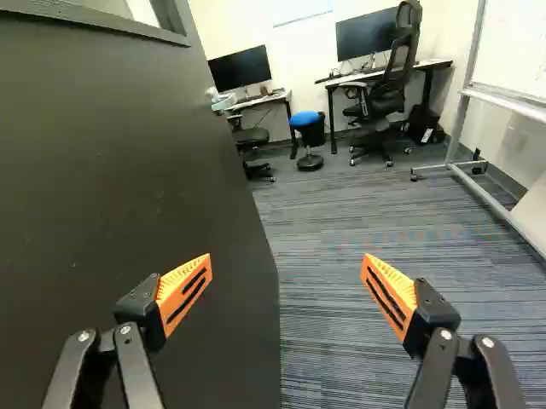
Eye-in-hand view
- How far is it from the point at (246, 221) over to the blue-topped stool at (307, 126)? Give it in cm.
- Roughly 169.5 centimetres.
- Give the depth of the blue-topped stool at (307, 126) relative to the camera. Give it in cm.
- Estimated at 210.2 centimetres.
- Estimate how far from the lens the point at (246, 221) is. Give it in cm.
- 74.0 centimetres or so.
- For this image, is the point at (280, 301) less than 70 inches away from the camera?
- yes
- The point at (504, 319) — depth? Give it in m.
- About 0.834 metres.
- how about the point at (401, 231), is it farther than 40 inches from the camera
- yes
